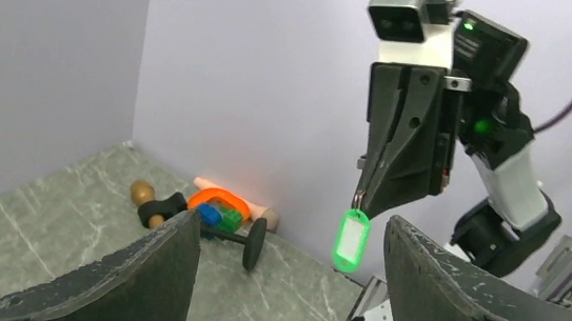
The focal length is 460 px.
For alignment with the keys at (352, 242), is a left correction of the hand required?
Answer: Nope.
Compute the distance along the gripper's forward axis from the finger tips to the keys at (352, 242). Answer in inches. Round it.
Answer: 3
